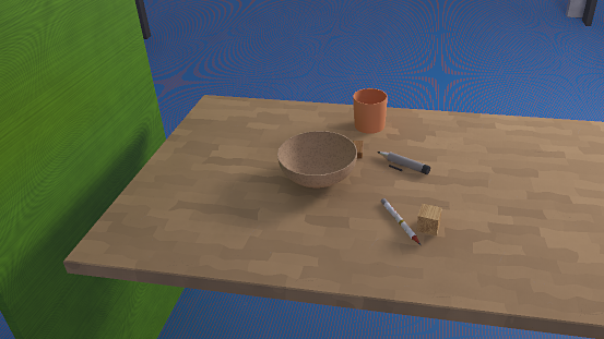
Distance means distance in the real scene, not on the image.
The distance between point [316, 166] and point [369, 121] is 17.4 cm.
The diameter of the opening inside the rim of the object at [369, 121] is 7.3 cm.
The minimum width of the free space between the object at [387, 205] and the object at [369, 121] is 24.0 cm.
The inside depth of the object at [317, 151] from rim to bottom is 5.7 cm.
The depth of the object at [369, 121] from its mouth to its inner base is 7.5 cm.
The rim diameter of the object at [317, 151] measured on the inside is 15.1 cm.
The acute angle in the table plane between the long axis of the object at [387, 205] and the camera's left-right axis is 69 degrees.
